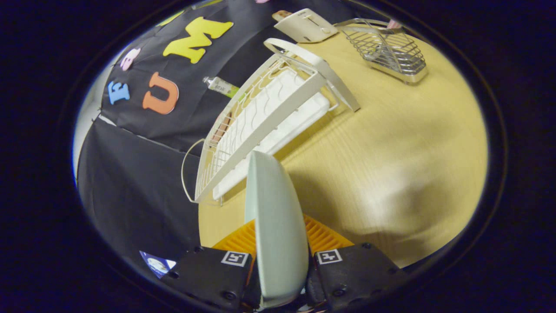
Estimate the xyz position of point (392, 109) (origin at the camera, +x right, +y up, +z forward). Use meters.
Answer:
(0.133, 0.068, 0.117)

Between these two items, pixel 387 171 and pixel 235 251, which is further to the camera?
pixel 387 171

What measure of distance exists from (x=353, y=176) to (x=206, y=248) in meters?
0.158

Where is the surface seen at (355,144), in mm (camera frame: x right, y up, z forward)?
(87, 20, 148)

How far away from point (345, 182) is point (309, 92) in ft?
0.387

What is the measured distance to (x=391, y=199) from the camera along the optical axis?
10.0 cm

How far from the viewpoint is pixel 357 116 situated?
154mm

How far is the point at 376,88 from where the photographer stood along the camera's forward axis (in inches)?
5.30

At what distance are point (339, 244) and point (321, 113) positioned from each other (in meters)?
0.166

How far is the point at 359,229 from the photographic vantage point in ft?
0.370

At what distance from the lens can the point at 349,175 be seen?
0.144m

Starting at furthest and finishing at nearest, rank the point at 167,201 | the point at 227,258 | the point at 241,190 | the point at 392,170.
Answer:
the point at 167,201, the point at 241,190, the point at 392,170, the point at 227,258

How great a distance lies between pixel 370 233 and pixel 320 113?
17.5 centimetres

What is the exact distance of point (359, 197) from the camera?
0.419 feet

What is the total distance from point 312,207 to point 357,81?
219 mm

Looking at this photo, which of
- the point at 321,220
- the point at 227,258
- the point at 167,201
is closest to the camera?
the point at 227,258

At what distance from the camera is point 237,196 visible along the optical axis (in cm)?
30.3

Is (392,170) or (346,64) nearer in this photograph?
(392,170)

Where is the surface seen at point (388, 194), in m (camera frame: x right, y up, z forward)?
(0.105, -0.041, 0.104)

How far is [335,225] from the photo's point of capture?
5.27 inches

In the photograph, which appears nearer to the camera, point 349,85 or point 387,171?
point 387,171

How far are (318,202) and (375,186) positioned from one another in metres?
0.074

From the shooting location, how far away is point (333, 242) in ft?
0.252
